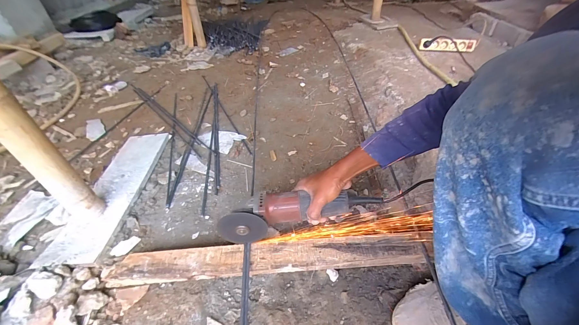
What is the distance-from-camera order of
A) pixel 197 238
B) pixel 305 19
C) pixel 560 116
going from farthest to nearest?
pixel 305 19
pixel 197 238
pixel 560 116

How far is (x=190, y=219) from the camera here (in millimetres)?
693

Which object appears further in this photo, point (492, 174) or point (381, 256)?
point (381, 256)

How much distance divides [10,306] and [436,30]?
2213 mm

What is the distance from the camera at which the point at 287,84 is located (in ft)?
4.286

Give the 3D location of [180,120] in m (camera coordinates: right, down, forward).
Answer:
(-0.480, -0.186, 1.111)

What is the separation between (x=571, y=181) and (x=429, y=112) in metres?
0.275

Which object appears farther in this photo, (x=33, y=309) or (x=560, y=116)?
(x=33, y=309)

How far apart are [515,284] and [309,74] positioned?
123.6 centimetres

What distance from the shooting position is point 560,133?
0.173 metres

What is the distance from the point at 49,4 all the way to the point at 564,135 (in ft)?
9.731

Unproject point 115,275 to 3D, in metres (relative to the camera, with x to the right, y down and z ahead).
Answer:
(-0.362, 0.235, 0.525)

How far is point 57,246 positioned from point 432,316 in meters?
0.831

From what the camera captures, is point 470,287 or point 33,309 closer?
point 470,287

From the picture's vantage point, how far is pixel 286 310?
1.637 ft

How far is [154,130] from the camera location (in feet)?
3.395

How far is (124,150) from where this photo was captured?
90.9 cm

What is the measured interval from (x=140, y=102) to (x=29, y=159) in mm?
749

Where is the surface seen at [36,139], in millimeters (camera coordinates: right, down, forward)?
(-525, -48, 523)

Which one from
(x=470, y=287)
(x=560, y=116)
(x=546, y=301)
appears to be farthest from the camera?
(x=470, y=287)

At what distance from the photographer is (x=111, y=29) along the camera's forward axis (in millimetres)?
1914

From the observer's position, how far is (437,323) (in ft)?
1.385

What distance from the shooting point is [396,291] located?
514mm
